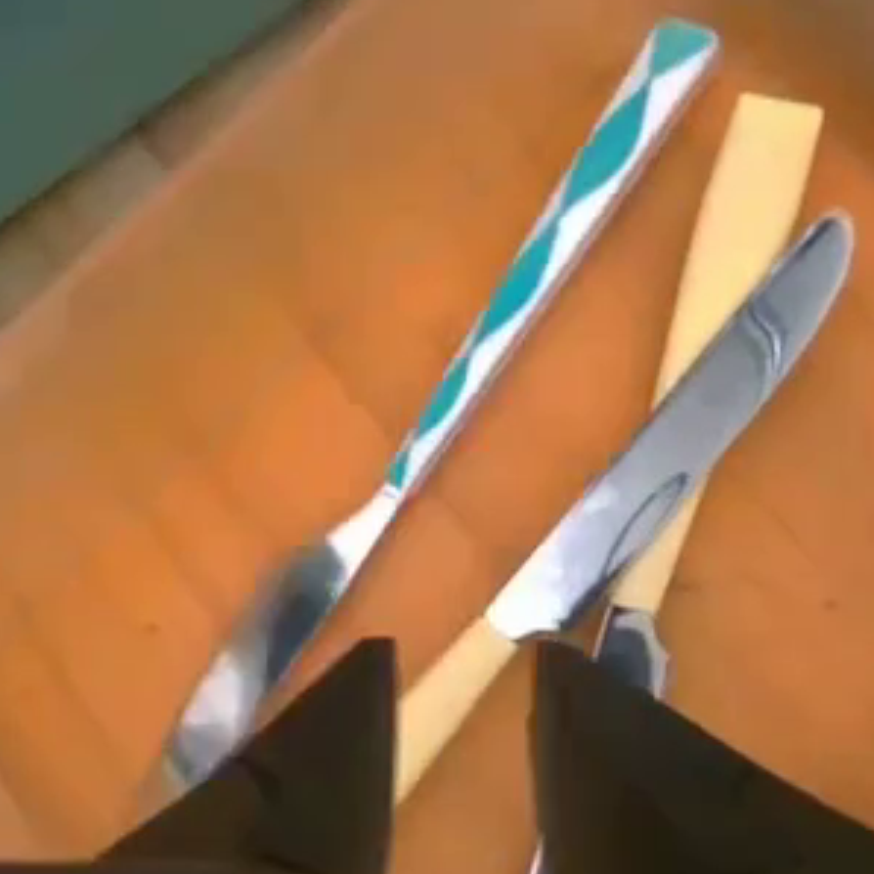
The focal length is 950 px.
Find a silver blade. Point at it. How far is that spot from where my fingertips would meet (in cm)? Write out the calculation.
Where the fingertips would meet: at (478, 678), depth ~ 10.9 cm
Silver blade: at (620, 511), depth ~ 18.8 cm
Ahead = object depth - fingertip depth = 18.8 - 10.9 = 7.9 cm
Right of the fingertips ~ 3.6 cm
Down from the fingertips ~ -1.9 cm
Distance = sqrt(ahead**2 + right**2 + down**2) = sqrt(7.9**2 + 3.6**2 + (-1.9)**2) = 8.9 cm
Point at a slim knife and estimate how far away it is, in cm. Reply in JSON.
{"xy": [758, 186], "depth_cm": 19.4}
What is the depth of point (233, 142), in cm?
16.2
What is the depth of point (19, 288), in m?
0.24
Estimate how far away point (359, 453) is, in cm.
21.4
